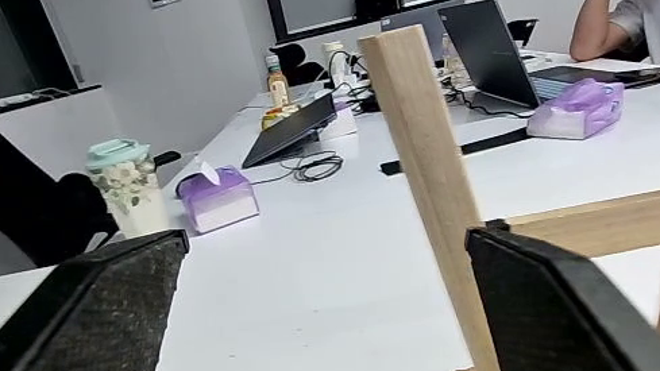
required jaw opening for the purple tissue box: 100 mm
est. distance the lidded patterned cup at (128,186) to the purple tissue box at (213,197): 110 mm
